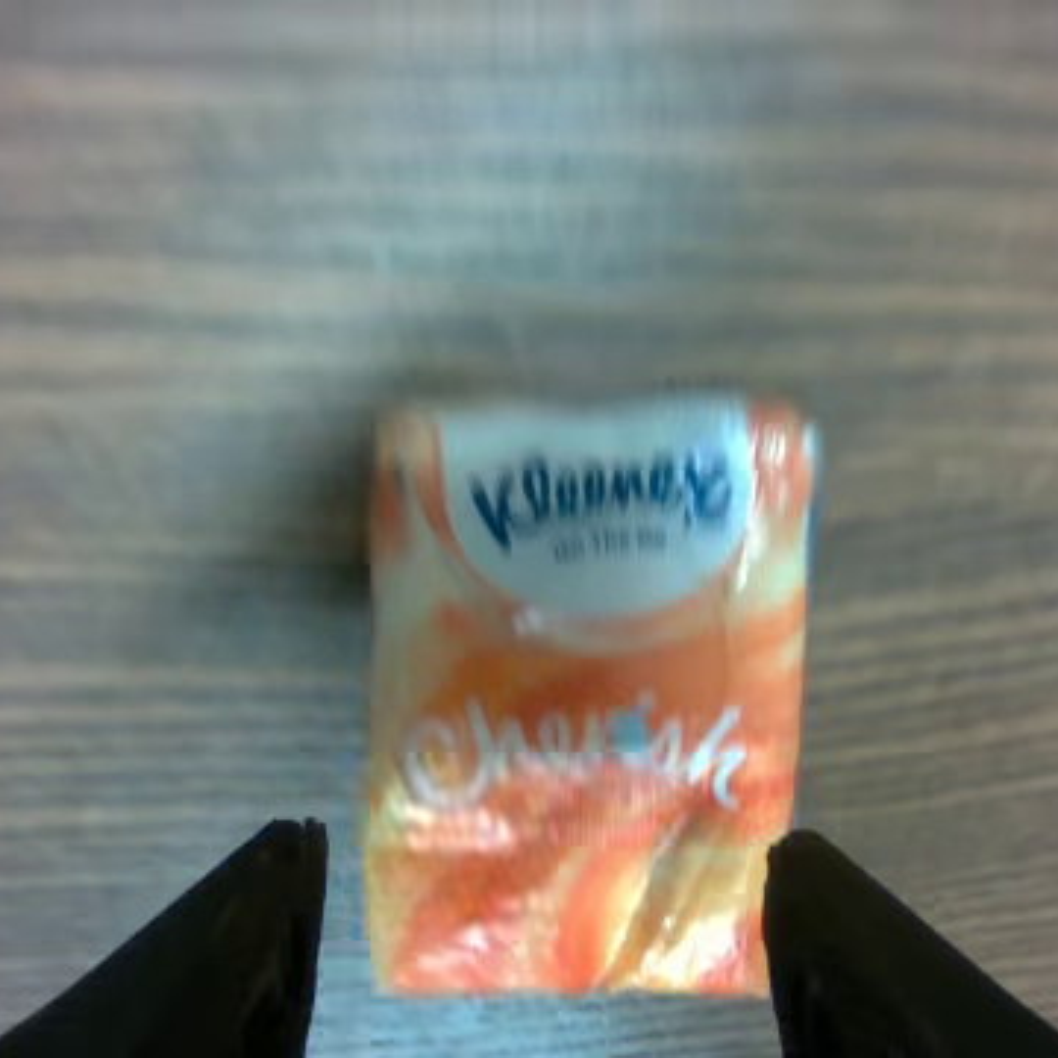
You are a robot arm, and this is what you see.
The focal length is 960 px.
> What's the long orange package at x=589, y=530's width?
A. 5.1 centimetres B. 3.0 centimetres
A. 5.1 centimetres
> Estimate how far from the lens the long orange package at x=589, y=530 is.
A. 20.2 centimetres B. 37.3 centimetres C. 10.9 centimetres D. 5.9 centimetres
C. 10.9 centimetres
